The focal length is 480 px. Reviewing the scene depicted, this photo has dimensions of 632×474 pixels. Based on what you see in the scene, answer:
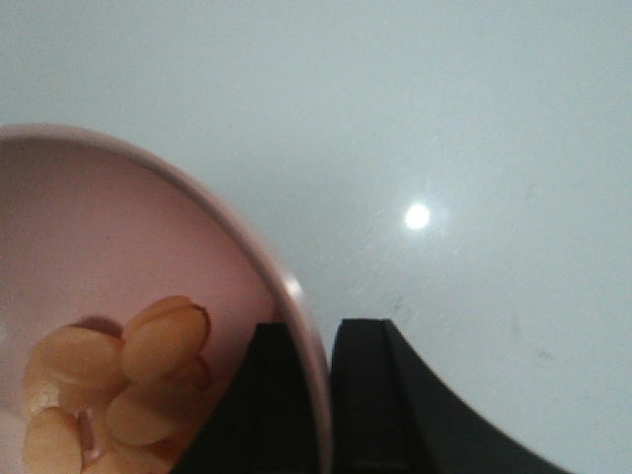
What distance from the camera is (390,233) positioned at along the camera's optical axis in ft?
1.11

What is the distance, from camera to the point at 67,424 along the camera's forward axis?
150 millimetres

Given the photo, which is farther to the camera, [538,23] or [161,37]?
[161,37]

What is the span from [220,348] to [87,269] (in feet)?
0.15

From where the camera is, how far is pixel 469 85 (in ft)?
1.28

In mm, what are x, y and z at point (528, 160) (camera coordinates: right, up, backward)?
(153, 48, -356)

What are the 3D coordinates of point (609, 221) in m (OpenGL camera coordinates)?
(0.196, 0.003, -0.330)

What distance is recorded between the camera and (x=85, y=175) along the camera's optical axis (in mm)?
129

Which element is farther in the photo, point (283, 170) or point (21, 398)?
point (283, 170)

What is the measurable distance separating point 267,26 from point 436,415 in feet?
1.40

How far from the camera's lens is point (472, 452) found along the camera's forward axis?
0.07m

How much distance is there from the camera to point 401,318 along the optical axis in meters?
0.31

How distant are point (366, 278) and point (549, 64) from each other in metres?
0.23

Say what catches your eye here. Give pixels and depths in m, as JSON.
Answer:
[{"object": "ham", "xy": [149, 365], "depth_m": 0.151}]

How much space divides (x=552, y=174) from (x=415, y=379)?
309 millimetres

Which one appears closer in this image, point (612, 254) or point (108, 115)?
point (612, 254)

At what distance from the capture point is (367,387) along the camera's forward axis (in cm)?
8.8

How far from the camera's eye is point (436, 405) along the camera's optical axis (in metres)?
0.08
